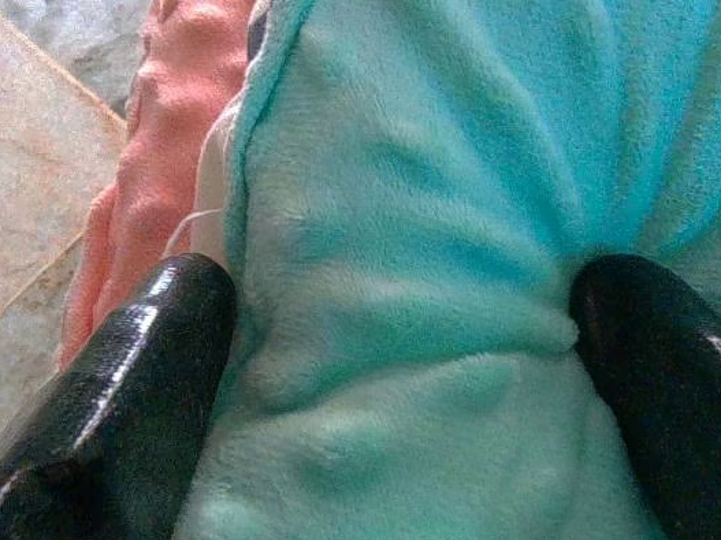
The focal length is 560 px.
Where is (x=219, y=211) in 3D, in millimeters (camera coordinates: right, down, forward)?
(-24, -10, 94)

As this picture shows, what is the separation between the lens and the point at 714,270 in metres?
0.091

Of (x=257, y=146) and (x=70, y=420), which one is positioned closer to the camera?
(x=70, y=420)

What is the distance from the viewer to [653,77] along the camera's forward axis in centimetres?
8.5

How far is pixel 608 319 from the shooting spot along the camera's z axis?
0.284 feet

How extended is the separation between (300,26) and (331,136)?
1.7 cm

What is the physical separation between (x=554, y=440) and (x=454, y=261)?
29 millimetres

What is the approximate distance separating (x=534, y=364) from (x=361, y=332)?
2.8cm

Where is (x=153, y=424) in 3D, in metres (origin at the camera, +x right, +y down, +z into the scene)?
(-0.024, 0.018, 0.066)

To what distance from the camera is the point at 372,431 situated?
7.0 centimetres

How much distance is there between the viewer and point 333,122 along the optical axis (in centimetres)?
7.8

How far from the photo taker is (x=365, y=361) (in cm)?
7.5

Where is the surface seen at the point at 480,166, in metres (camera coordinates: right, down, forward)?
(0.018, -0.015, 0.082)

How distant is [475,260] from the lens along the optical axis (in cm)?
8.0

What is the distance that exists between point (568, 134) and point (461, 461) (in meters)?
0.052

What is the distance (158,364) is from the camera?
2.74 inches

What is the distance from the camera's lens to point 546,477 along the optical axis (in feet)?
0.244

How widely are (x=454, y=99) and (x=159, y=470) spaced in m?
0.063

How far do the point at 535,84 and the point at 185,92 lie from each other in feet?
0.340
